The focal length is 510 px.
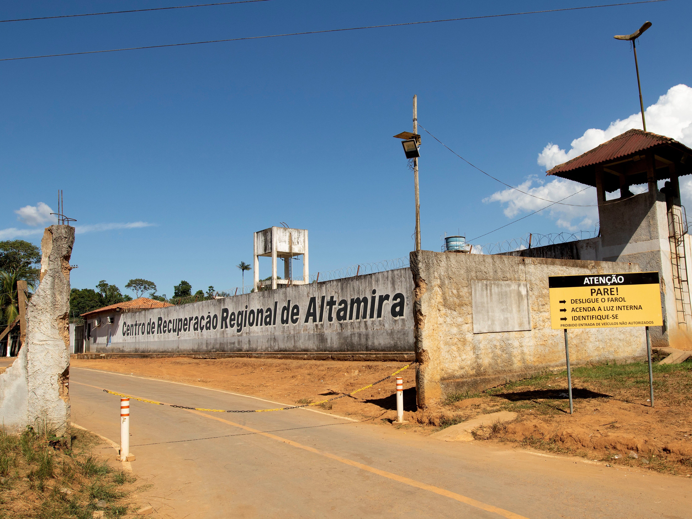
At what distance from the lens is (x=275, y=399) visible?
15.0 meters

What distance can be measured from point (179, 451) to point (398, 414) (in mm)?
4494

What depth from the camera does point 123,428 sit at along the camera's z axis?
7.57 m

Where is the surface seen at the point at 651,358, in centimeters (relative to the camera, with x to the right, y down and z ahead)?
(825, 267, 1367)

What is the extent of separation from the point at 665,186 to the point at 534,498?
1635 centimetres

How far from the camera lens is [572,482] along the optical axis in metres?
6.14

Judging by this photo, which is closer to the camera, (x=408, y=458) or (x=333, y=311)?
(x=408, y=458)

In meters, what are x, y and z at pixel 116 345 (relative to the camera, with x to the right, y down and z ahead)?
(-18.42, 6.94, 40.86)

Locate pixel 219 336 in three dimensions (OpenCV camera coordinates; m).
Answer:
(-7.20, 4.41, 28.92)

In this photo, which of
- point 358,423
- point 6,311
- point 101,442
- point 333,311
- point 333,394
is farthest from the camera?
point 6,311

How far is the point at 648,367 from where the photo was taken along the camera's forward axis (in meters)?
11.5

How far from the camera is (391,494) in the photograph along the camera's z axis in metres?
5.81

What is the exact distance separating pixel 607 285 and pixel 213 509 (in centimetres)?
826

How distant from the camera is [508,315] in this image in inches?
499

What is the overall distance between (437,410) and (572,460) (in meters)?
3.66

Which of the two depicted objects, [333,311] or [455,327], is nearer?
[455,327]

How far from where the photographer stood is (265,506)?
217 inches

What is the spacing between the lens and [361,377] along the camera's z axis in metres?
16.9

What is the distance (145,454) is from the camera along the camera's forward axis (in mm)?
8130

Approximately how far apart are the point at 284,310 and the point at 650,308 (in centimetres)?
1668

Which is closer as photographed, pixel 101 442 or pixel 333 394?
pixel 101 442

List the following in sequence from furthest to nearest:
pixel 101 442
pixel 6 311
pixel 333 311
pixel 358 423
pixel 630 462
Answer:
pixel 6 311
pixel 333 311
pixel 358 423
pixel 101 442
pixel 630 462

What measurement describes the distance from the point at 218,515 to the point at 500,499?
120 inches
